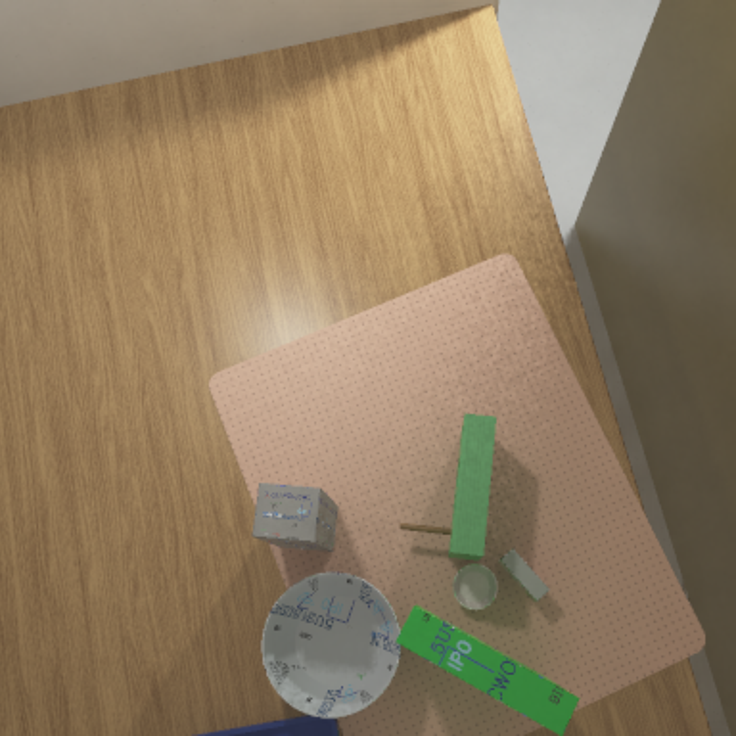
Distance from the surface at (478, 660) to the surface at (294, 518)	22.9 centimetres
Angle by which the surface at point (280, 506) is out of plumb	90 degrees
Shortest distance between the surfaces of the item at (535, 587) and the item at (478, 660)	6.7 centimetres
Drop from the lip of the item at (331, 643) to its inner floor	7.1 centimetres
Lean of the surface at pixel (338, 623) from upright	90 degrees
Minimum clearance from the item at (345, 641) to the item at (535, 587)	13.4 centimetres
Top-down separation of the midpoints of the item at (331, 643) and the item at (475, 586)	16.9 centimetres
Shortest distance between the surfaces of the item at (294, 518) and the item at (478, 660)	11.7 centimetres
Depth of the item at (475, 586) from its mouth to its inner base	1.6 centimetres
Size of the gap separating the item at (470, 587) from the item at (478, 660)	2.4 centimetres
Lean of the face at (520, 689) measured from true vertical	90 degrees
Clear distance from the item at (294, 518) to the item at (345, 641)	2.6 centimetres
